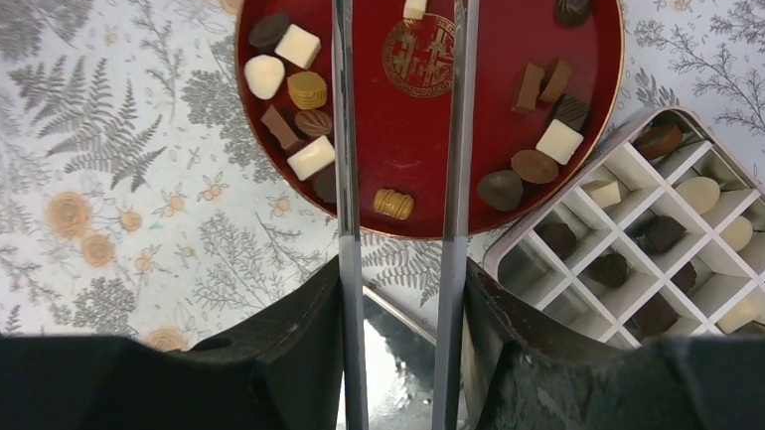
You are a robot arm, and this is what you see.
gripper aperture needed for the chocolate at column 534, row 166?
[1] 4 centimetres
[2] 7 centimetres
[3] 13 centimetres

[1] 4 centimetres

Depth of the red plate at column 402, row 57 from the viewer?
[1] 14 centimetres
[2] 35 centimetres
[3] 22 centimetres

[2] 35 centimetres

